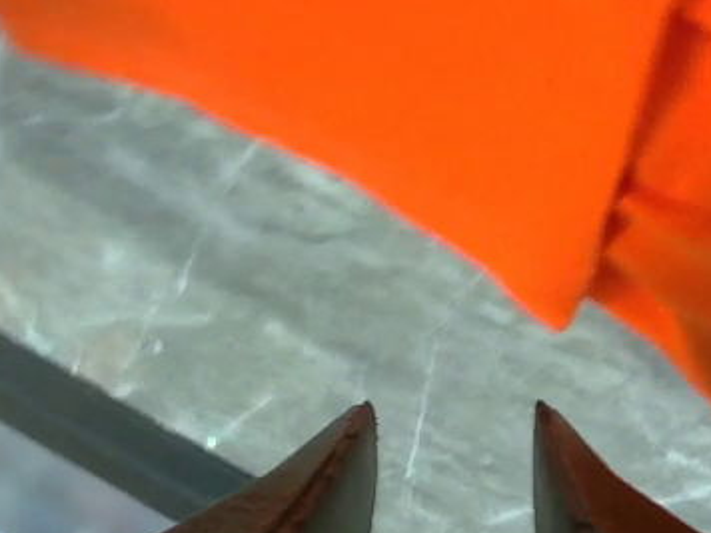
Operator: The point at (56, 484) is how far from the point at (490, 136)? Answer in cm. Number only.
Robot: 50.9
Operator: The point at (290, 90) is how far from the point at (308, 76)? Answer in cm. Number only.
Robot: 0.8
Operator: The point at (66, 92) is how far from the point at (632, 184)? Answer in cm. Number only.
Robot: 17.5
Operator: What is the depth value of the point at (290, 90)? Answer in cm. Number only.
Robot: 16.4
Operator: Is the point at (56, 484) more distant from the camera than 37 cm?
Robot: yep
